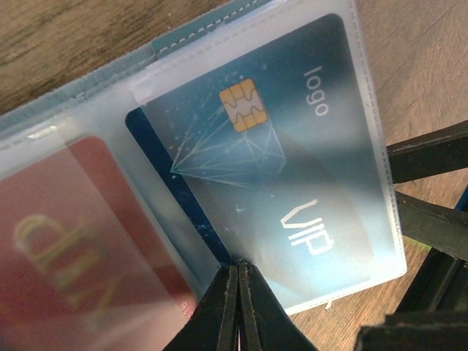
1. Consider the blue card at (259, 145). Is the red card at (91, 281) to its right or its left in the image? Return JSON.
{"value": "left"}
2. The blue card at (259, 145) wider than 10cm? Return JSON.
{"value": false}
3. If the red card at (91, 281) were slid to the blue card at (259, 145), which way would it move in the image, down or up? Return JSON.
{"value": "up"}
